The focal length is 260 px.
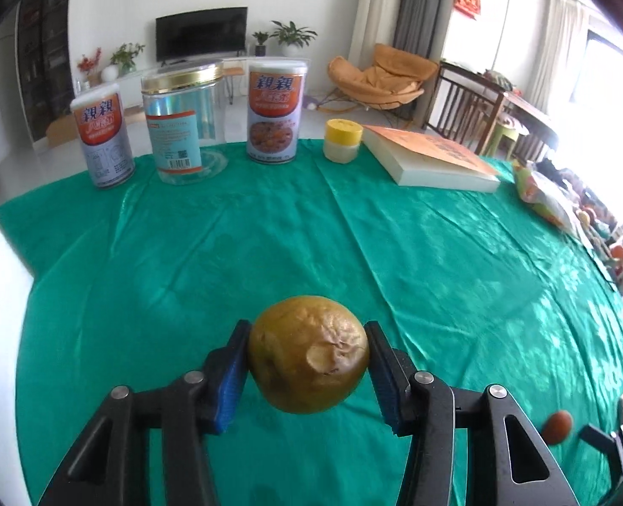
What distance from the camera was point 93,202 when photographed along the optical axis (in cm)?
22.4

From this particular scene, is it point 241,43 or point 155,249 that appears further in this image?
point 241,43

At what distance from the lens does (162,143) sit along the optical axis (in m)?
0.22

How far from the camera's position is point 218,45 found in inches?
70.28

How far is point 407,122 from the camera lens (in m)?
2.07

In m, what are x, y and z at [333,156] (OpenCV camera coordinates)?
(0.029, -0.123, 0.319)

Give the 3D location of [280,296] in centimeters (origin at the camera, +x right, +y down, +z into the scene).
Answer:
(-2.2, 3.0, 18.1)

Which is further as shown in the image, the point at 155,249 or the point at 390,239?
the point at 390,239

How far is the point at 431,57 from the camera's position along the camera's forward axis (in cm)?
161.8

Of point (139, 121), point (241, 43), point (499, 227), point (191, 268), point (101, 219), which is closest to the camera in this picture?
point (191, 268)

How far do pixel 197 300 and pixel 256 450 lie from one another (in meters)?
0.11

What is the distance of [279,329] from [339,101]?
2490 mm

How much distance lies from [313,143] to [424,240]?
0.21 meters

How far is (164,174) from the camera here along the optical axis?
0.814 feet

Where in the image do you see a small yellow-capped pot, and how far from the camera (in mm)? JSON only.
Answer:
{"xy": [343, 141], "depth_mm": 301}

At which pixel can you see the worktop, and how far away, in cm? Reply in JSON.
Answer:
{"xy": [438, 255], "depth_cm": 23.2}

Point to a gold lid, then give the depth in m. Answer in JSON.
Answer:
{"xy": [183, 80], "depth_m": 0.184}

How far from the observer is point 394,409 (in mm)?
65

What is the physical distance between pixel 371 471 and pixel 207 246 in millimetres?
201

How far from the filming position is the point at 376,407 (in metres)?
0.14
